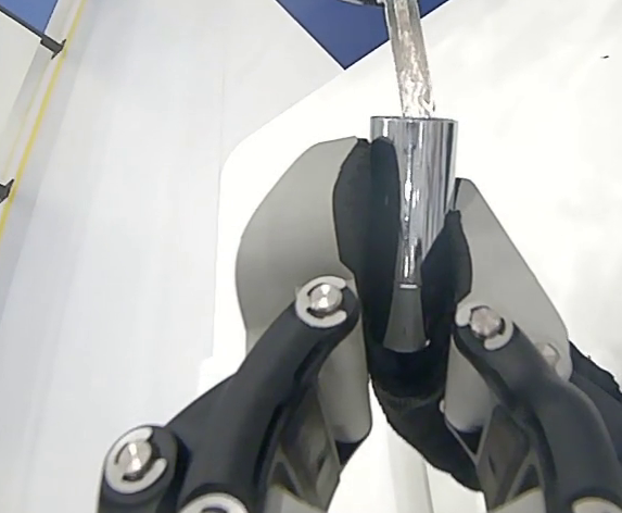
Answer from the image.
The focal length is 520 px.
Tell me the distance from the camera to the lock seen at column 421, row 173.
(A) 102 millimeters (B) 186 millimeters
(A) 102 millimeters
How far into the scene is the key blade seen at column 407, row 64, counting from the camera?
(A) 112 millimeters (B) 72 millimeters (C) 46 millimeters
(A) 112 millimeters
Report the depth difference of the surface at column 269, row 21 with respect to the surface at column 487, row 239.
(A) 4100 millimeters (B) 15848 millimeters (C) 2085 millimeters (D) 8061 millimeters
(C) 2085 millimeters
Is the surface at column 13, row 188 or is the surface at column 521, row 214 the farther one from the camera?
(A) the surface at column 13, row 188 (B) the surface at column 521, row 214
(A) the surface at column 13, row 188
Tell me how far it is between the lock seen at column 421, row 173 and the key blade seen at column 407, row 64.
28 millimeters.
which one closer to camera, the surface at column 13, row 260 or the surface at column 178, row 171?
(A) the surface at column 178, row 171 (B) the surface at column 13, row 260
(A) the surface at column 178, row 171
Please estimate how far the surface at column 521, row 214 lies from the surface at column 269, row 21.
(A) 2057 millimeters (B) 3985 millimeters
(A) 2057 millimeters
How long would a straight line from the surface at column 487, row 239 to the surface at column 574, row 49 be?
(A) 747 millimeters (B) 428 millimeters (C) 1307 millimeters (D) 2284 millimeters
(B) 428 millimeters
